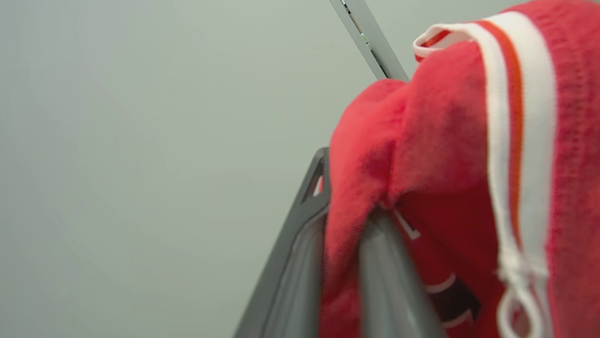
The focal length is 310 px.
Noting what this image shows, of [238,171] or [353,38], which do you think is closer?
[238,171]

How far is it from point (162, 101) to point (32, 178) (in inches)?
6.73

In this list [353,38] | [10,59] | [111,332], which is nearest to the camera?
[10,59]

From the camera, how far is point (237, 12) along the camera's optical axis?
47.1 centimetres

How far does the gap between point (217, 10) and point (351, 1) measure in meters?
0.262

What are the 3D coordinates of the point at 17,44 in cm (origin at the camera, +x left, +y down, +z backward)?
(33.2, -14.6, -36.3)

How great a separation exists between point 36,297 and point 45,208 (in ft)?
0.340

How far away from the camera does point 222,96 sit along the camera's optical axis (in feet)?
1.536

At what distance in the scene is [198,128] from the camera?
0.456 meters

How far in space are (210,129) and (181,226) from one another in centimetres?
14.3

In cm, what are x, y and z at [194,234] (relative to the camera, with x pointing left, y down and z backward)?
(14.8, 9.1, -46.1)

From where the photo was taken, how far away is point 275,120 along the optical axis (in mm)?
509

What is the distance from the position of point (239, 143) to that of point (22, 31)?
292 millimetres

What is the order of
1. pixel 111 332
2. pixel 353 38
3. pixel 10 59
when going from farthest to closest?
pixel 353 38 → pixel 111 332 → pixel 10 59

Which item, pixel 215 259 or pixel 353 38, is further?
pixel 353 38

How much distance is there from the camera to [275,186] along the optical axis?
515 millimetres

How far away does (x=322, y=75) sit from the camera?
0.545 m

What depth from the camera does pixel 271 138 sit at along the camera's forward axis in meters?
0.507

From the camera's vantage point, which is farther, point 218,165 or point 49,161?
point 218,165

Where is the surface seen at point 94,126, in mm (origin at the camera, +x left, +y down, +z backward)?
(258, -55, -401)

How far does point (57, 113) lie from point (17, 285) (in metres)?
0.203

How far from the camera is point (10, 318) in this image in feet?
1.228

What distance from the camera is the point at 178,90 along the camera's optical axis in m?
0.441
